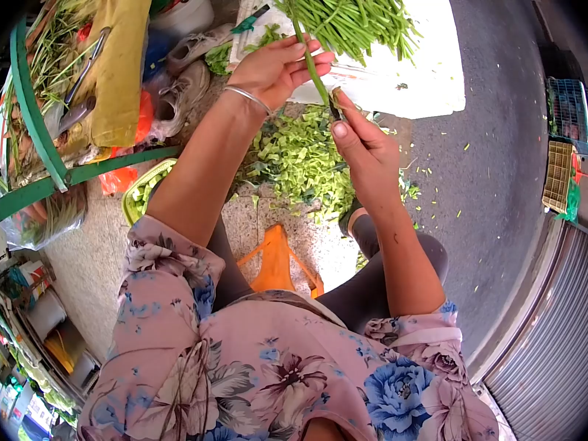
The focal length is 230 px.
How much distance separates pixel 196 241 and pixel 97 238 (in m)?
0.933

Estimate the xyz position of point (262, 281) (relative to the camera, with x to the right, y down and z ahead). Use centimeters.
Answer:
(-7.6, 14.6, 52.6)

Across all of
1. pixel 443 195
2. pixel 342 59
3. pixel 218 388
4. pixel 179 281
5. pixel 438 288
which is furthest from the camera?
pixel 443 195

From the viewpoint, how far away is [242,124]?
21.7cm

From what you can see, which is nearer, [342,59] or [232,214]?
[342,59]

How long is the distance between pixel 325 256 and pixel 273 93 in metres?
0.664

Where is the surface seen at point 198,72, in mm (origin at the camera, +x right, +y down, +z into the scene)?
(-293, -458, 544)

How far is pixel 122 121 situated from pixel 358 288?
1.579ft

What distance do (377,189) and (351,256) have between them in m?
0.620

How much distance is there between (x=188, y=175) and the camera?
0.692 ft

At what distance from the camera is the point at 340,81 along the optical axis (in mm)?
429

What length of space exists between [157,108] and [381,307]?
30.41 inches

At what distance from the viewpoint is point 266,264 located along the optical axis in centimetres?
57.2

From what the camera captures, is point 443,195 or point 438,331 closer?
point 438,331

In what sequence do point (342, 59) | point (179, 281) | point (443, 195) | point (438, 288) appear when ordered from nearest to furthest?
point (179, 281) < point (438, 288) < point (342, 59) < point (443, 195)

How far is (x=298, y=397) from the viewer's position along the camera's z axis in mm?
127

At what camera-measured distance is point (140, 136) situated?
1.614 ft

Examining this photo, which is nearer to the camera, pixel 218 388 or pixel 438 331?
pixel 218 388

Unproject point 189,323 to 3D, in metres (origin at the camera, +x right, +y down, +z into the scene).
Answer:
(-0.100, 0.097, 0.183)

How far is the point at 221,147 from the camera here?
0.215 metres

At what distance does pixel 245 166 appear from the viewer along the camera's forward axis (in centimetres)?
69.7

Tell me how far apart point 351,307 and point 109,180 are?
0.702 m

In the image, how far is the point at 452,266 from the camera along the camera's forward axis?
1.145 metres
